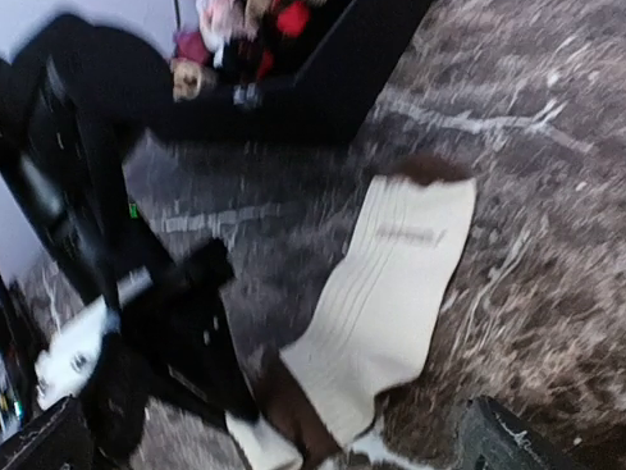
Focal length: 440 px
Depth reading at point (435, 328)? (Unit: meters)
0.225m
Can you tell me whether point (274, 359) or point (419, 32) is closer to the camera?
Point (274, 359)
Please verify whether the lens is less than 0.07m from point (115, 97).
No
